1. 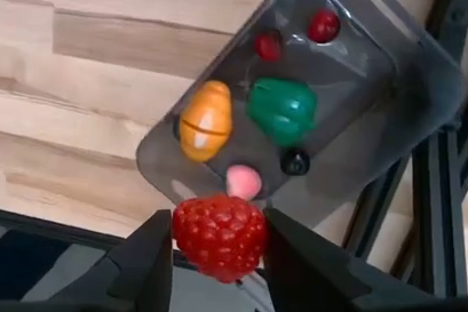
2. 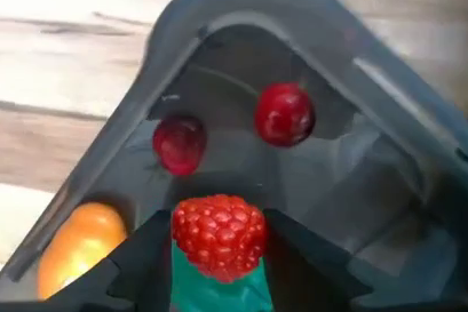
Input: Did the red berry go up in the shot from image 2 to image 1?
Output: No.
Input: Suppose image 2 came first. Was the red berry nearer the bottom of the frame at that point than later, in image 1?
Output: No.
